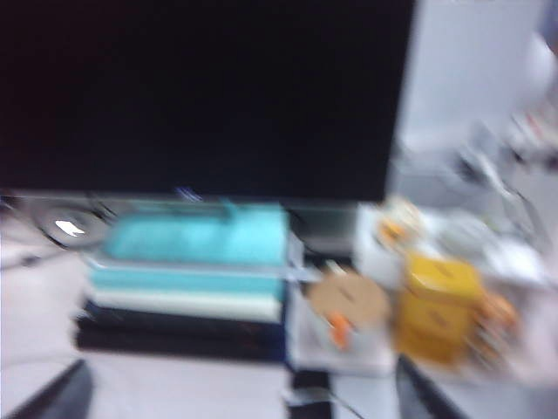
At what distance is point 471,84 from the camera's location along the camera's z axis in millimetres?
619

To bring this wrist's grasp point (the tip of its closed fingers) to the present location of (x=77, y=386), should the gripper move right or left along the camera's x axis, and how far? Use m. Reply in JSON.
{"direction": "left", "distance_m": 0.035}

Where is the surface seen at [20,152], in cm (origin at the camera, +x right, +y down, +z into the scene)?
(-33.0, -7.0, 49.8)

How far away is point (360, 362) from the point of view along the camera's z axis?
534 millimetres

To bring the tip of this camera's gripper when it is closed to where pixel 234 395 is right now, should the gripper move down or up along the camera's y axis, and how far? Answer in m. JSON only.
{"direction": "down", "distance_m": 0.193}

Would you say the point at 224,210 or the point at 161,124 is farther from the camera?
the point at 224,210

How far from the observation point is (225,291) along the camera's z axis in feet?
1.735

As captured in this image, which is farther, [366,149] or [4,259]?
[4,259]

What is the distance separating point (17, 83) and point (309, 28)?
0.334 m

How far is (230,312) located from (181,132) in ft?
0.795

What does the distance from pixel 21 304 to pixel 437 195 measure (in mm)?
706

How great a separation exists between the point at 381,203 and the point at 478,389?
0.253 m

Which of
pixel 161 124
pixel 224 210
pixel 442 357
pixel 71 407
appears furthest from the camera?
pixel 224 210

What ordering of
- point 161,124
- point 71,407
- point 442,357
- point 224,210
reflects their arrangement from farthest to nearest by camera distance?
point 224,210 > point 442,357 > point 161,124 > point 71,407

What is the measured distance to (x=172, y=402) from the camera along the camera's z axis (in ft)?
1.570

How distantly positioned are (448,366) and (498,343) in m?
0.069

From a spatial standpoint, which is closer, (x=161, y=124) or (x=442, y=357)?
(x=161, y=124)

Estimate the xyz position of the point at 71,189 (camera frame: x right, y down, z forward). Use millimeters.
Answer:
(-280, -24, 524)

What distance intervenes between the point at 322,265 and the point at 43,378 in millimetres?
436

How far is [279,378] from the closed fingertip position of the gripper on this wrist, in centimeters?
45.4

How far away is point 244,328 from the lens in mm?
521

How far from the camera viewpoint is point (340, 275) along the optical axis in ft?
1.850

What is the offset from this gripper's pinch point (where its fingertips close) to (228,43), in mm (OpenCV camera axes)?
(-50, -212, 327)

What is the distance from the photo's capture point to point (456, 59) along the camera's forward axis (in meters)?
0.599

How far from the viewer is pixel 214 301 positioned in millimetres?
527

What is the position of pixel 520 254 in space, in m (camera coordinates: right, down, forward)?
(0.323, 0.063, 0.543)

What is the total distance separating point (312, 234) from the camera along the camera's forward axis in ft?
2.507
